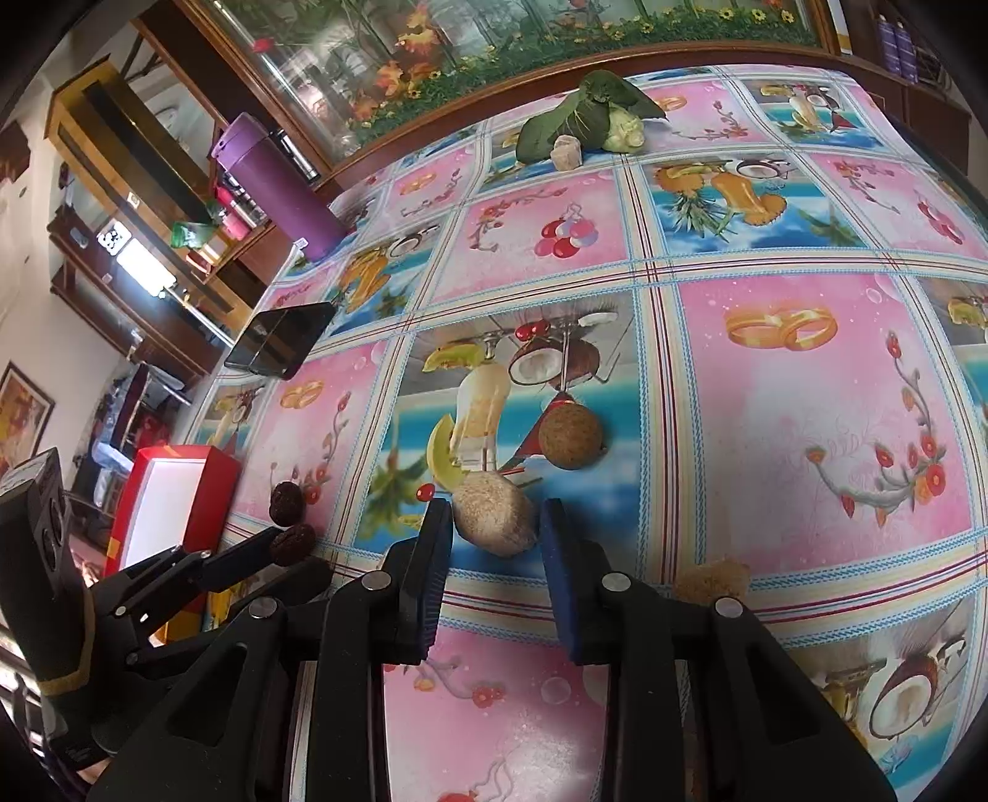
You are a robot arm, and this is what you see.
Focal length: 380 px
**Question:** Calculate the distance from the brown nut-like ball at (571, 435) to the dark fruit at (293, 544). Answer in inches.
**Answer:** ~5.7 inches

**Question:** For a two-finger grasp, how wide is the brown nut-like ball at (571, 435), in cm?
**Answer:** ~2.1 centimetres

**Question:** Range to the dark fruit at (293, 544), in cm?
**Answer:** ~16.3 centimetres

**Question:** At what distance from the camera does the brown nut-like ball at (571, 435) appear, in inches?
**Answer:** ~4.7 inches

